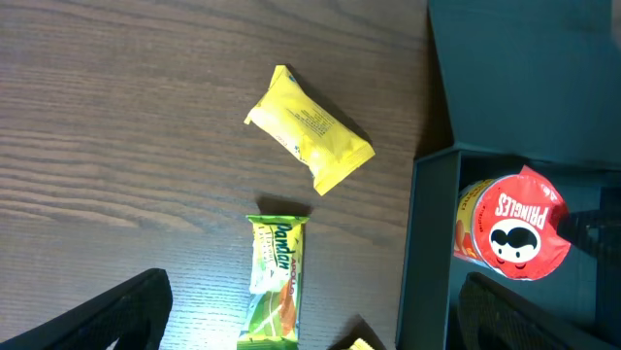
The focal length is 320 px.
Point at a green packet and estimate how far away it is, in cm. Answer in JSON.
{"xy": [270, 330], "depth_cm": 27.0}
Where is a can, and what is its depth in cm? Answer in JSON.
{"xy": [511, 208], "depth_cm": 21.2}
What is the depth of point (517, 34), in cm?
31.6
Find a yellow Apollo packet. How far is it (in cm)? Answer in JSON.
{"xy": [324, 145], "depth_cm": 27.5}
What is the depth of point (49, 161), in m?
0.292
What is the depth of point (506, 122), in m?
0.249
